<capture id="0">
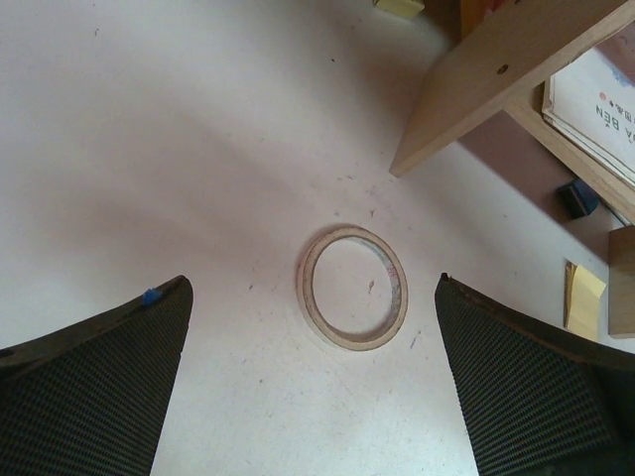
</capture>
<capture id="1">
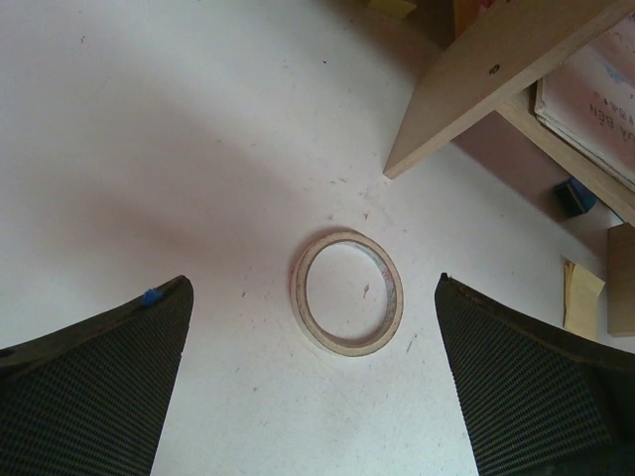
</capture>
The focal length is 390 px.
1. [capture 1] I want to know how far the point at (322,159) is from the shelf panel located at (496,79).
I get 0.138 m.
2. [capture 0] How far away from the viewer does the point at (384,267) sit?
0.316 m.
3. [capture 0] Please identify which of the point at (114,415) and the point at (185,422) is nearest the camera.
The point at (114,415) sits closer.
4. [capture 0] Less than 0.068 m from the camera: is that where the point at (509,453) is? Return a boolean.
False
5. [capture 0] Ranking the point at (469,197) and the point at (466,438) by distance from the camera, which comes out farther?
The point at (469,197), by depth.
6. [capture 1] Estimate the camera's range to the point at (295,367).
Estimated at 0.258 m.
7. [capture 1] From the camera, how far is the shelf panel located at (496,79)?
0.255 m from the camera.
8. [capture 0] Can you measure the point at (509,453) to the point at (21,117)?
I'd say 0.285 m.
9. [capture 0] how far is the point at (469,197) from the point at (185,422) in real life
Straight line: 0.322 m.
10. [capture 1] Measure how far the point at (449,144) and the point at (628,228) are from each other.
About 0.268 m.
